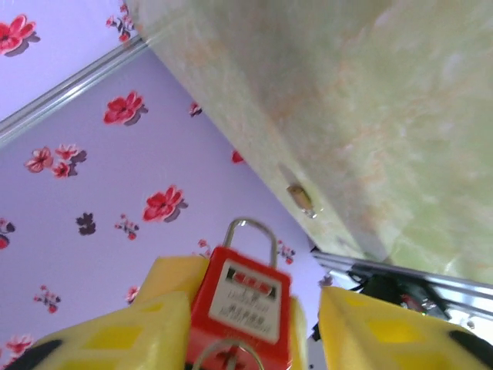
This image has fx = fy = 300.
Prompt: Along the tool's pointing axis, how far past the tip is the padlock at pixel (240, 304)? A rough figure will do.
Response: 15 millimetres

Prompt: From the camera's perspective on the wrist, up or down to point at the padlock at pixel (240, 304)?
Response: down

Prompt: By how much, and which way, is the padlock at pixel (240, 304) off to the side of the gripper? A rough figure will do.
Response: left by 5 millimetres

